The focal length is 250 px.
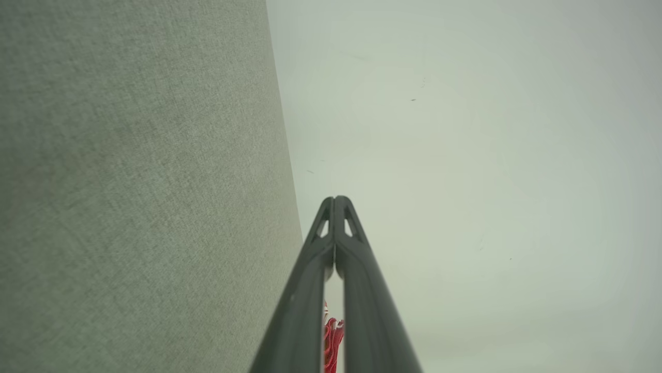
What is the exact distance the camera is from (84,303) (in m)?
0.12

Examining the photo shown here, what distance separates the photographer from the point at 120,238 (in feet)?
0.47

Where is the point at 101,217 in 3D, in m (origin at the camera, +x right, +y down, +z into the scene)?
(-0.126, 0.011, 0.132)

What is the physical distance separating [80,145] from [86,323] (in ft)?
0.31

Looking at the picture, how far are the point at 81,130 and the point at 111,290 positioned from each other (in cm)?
8.9

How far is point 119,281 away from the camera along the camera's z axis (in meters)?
0.14

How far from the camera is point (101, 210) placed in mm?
132

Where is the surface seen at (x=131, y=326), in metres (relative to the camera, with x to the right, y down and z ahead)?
(-0.125, 0.081, 0.150)

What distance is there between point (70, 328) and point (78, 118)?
0.10 m

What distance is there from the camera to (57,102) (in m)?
0.11

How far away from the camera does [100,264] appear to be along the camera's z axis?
0.13 m

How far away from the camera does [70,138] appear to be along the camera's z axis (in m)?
0.12

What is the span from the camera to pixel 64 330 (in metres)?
0.12

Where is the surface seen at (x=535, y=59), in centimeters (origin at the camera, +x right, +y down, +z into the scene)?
(36.6, -24.7, 43.3)

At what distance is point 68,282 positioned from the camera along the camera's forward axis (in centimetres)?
11.7

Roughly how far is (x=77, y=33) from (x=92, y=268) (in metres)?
0.12
